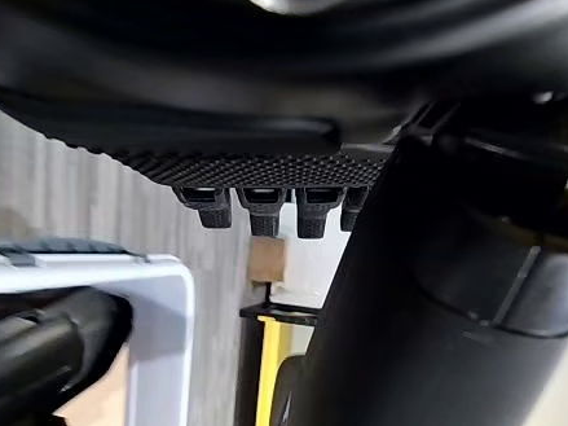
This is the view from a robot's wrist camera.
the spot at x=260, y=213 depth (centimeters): 14
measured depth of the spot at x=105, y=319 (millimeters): 501
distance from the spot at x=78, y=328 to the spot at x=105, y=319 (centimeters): 4
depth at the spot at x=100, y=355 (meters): 0.49
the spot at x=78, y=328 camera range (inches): 18
